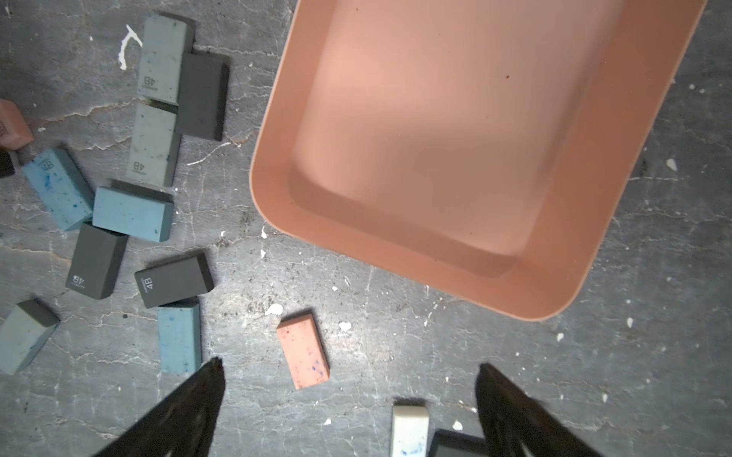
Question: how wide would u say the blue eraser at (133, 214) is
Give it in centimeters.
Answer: Approx. 2.5 cm

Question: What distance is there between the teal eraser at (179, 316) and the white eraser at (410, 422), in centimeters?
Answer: Approx. 17.6 cm

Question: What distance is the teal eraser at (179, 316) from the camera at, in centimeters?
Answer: Approx. 17.4 cm

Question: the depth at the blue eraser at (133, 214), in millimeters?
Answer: Approx. 165 mm

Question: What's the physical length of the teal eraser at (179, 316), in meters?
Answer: Approx. 0.047 m

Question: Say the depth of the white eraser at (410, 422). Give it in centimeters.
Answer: Approx. 18.5 cm

